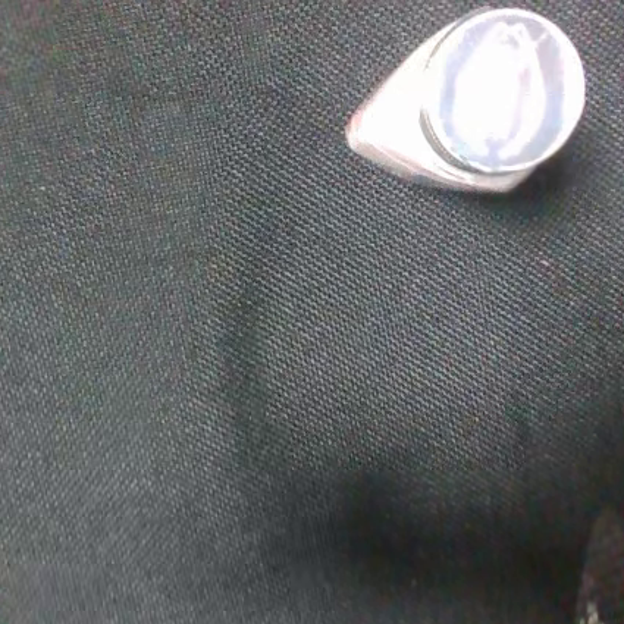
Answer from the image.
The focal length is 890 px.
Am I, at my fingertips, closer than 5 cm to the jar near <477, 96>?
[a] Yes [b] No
[b] No
